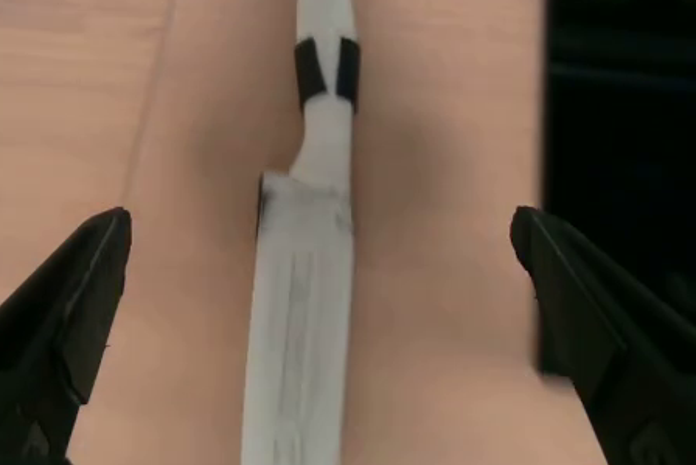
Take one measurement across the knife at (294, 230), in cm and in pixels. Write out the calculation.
Real size ≈ 4.4 cm
Opposite edges: (258, 228), (351, 235)
Size in pixels = √((351 - 258)² + (235 - 228)²) = 93 px
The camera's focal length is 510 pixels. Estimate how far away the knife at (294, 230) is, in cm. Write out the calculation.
Depth = focal length · real size / size in pixels = 510 · 4.4 / 93 = 24.1 cm
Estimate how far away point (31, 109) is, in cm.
27.8
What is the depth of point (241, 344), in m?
0.235
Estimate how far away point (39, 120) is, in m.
0.276
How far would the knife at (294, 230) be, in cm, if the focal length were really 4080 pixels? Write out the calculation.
Depth = focal length · real size / size in pixels = 4080 · 4.4 / 93 = 193.0 cm
